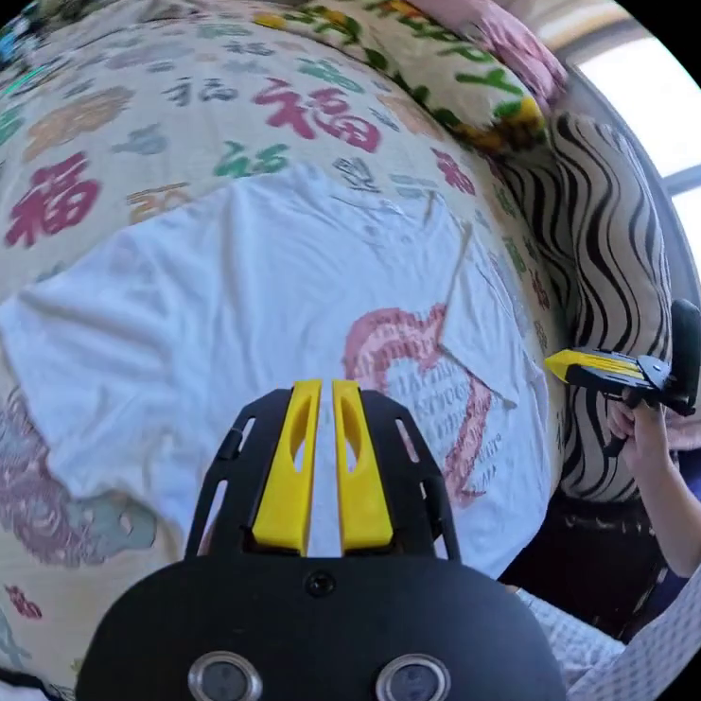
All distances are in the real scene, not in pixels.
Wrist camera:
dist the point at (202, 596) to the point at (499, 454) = 0.375 m
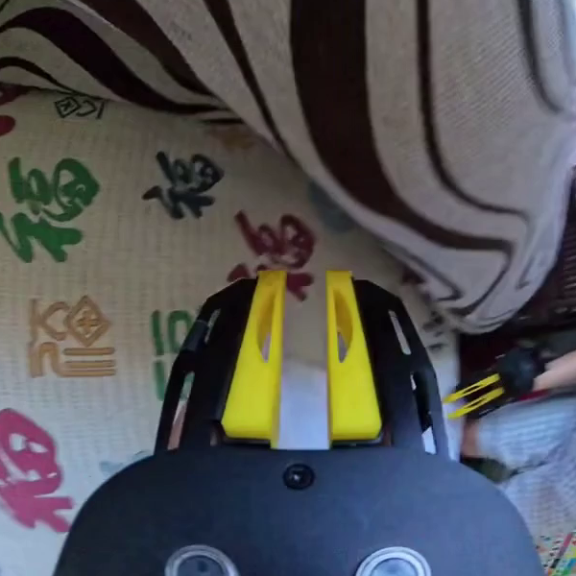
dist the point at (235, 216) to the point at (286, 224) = 0.056 m
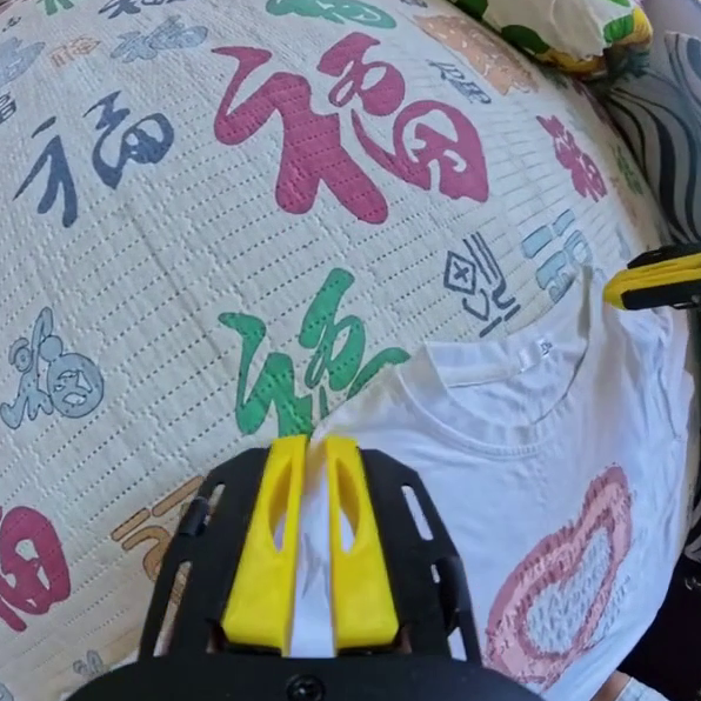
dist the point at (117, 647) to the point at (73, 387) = 0.150 m
